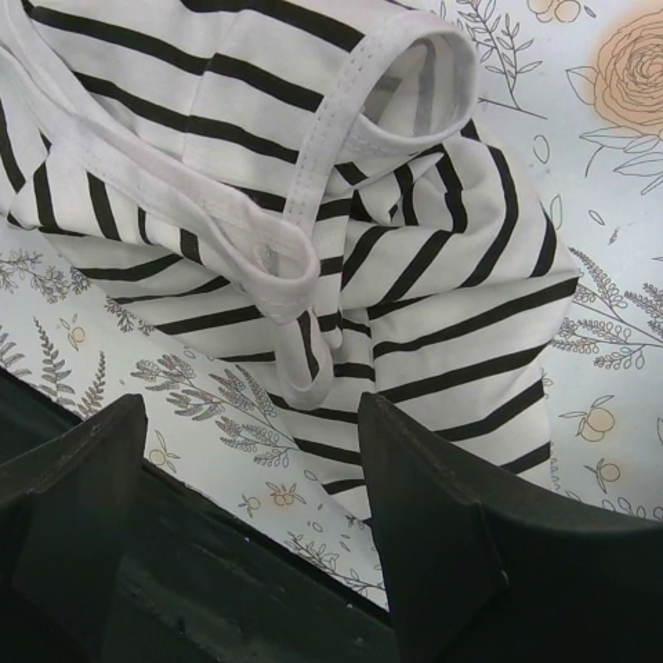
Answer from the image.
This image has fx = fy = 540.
If the jaws kept going straight ahead, would they pass within 1.9 centimetres of the fabric at (278, 171)? Write 1 for yes and 0 for no. 0
How far is the fabric at (278, 171) in front of your fingers, counting only the gripper's forward direction? Report lengths in cm. Just the number. 6.4
